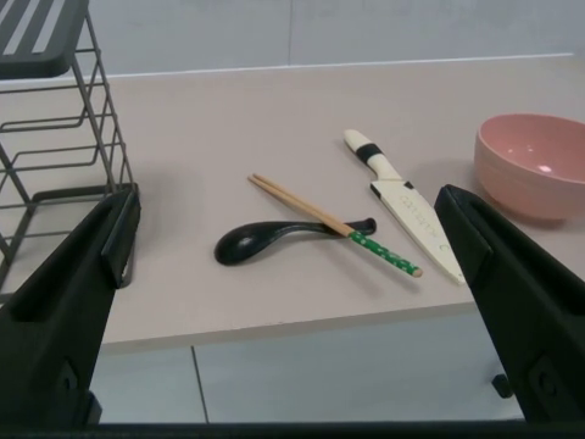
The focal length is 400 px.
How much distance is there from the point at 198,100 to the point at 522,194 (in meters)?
0.487

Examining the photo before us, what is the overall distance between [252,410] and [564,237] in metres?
0.373

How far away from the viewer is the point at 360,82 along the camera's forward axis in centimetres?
74.4

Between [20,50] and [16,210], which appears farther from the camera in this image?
[16,210]

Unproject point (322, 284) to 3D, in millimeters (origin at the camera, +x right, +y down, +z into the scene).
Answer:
(25, 58, 359)

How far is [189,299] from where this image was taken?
13.35 inches

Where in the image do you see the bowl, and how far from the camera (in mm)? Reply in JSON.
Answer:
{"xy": [556, 165], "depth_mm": 484}

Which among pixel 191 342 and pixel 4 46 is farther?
pixel 191 342

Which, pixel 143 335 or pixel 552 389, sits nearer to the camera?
pixel 552 389

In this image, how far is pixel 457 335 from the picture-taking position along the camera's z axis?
0.407 meters

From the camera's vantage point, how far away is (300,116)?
624 mm

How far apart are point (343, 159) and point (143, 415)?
380 mm

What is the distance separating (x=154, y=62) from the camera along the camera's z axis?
74.1cm

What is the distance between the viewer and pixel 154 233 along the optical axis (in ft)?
1.315

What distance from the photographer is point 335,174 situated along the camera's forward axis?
1.639 feet

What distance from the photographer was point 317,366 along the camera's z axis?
39.8cm

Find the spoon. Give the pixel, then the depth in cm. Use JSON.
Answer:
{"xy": [263, 239], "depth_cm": 37.1}

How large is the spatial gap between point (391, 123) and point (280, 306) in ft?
1.266

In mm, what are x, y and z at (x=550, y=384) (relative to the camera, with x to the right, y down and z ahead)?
(51, 33, 84)
